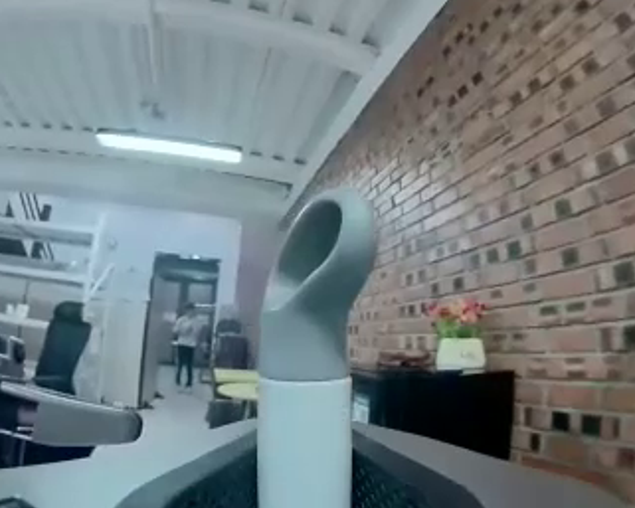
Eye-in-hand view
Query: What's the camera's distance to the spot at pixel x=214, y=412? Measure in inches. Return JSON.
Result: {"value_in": 142.4}
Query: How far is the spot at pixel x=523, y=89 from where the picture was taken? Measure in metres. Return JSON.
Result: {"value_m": 0.770}
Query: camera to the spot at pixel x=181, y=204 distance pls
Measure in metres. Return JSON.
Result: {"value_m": 3.657}
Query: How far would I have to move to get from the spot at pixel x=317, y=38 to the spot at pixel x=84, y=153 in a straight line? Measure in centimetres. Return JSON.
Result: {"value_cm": 320.9}
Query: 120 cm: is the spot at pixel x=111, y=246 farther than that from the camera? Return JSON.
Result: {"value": true}
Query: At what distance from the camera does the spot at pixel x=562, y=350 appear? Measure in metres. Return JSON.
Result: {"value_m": 0.598}
